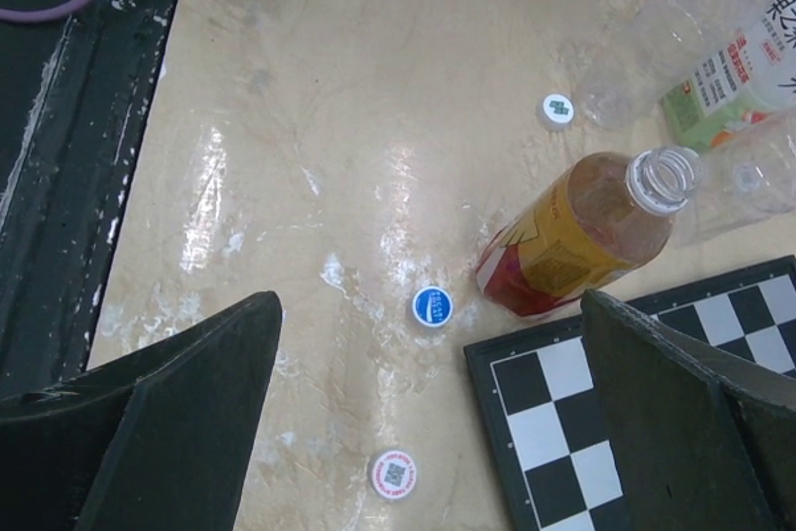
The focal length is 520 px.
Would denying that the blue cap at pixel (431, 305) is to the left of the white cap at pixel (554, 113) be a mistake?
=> yes
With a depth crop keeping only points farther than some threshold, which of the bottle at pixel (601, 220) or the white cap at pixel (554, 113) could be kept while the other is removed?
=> the white cap
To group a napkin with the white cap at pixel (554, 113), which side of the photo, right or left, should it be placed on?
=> right
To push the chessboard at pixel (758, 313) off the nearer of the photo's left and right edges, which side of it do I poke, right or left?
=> left
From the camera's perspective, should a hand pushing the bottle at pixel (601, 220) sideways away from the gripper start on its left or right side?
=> left
